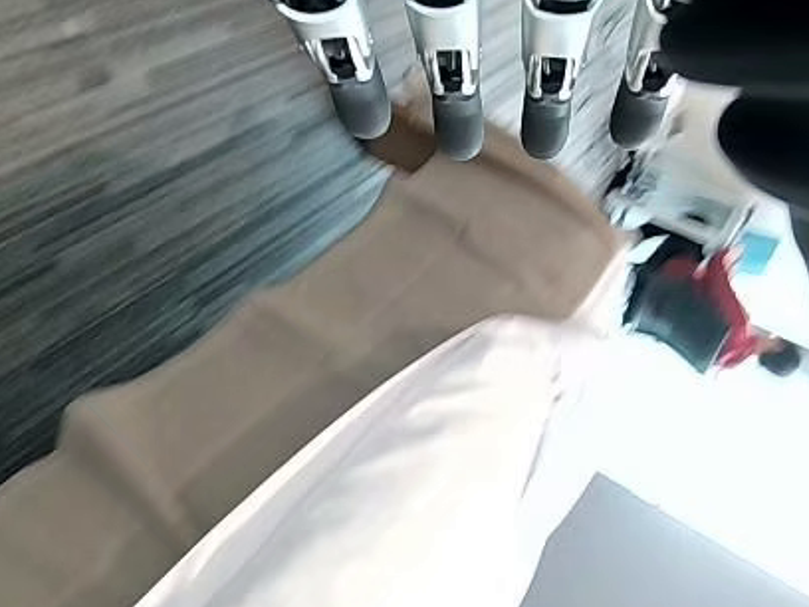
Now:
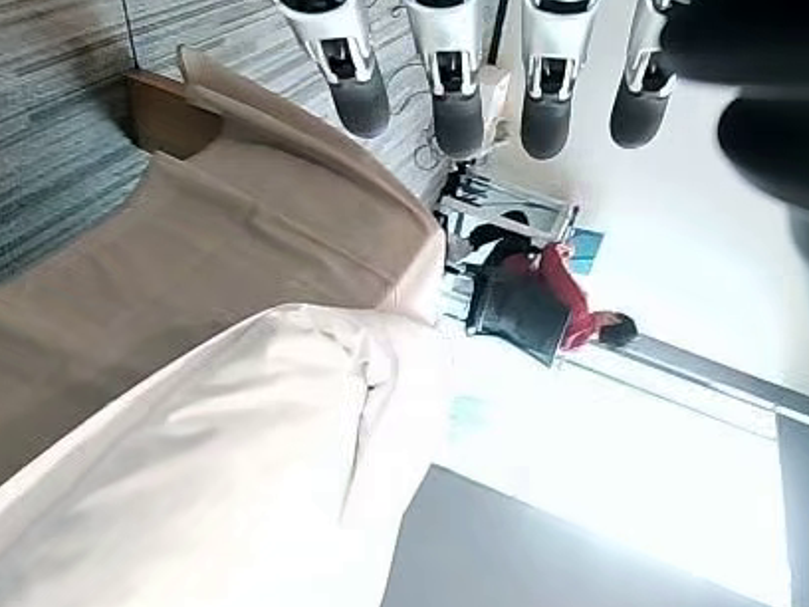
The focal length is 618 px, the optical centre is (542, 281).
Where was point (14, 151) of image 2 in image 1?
[281, 164]
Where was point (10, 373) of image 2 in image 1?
[290, 357]
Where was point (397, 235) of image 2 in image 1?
[585, 251]
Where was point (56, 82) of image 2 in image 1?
[311, 106]
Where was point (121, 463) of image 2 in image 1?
[373, 443]
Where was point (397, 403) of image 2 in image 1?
[583, 412]
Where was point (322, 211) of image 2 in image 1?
[522, 226]
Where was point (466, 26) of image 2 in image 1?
on the gripper
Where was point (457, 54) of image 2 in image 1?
on the gripper
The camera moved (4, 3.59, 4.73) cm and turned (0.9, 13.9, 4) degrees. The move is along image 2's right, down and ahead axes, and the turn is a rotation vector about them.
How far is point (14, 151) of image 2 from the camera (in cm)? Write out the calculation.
In image 1: (281, 164)
Lens distortion: small
Corrected for the turn = (281, 164) rotated by (-0.9, -13.9, -4) degrees = (72, 184)
Shift in x = 72 - 14 = 58 px
Pixels from centre = 72 - 542 = -470 px
Depth = (focal length × move right - pixels from centre × move ahead) / shift = (618 × 4 - (-470) × 4.73) / 58 = (2472 - (-2223.1)) / 58 = 4695.1 / 58 = 81.0 cm
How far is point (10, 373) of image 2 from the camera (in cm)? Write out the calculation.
In image 1: (290, 357)
Lens distortion: small
Corrected for the turn = (290, 357) rotated by (-0.9, -13.9, -4) degrees = (98, 404)
Shift in x = 98 - 10 = 88 px
Pixels from centre = 98 - 542 = -444 px
Depth = (focal length × move right - pixels from centre × move ahead) / shift = (618 × 4 - (-444) × 4.73) / 88 = (2472 - (-2100.12)) / 88 = 4572.12 / 88 = 52.0 cm
